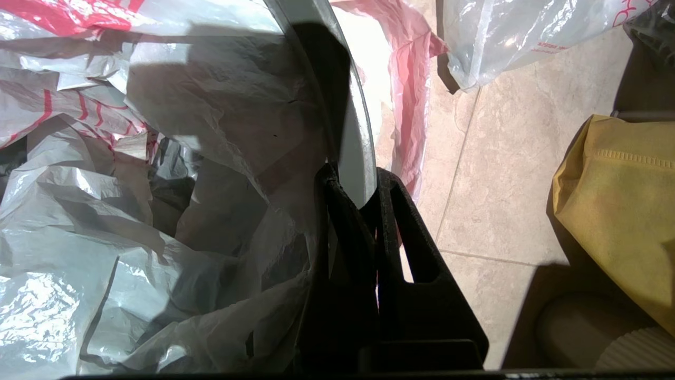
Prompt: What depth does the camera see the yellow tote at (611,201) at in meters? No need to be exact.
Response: 0.41

